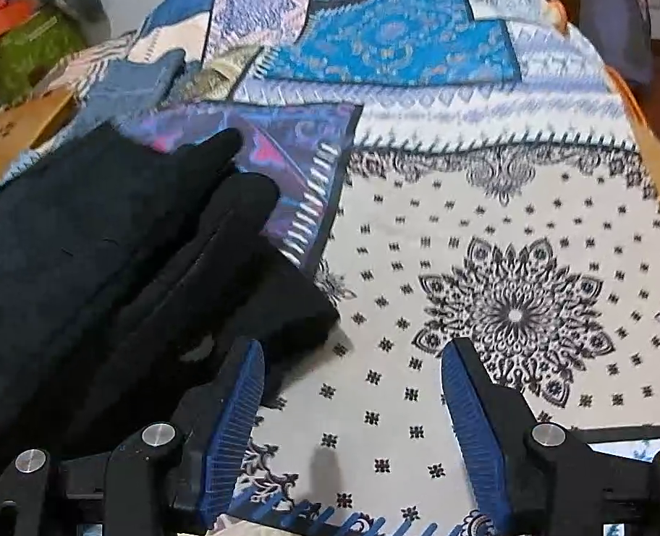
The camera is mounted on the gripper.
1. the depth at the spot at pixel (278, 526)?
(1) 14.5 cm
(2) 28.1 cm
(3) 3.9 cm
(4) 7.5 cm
1
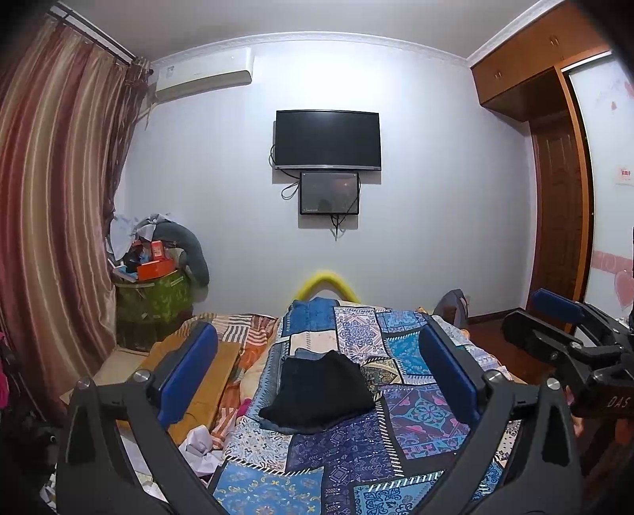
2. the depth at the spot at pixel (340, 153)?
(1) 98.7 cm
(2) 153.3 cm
2
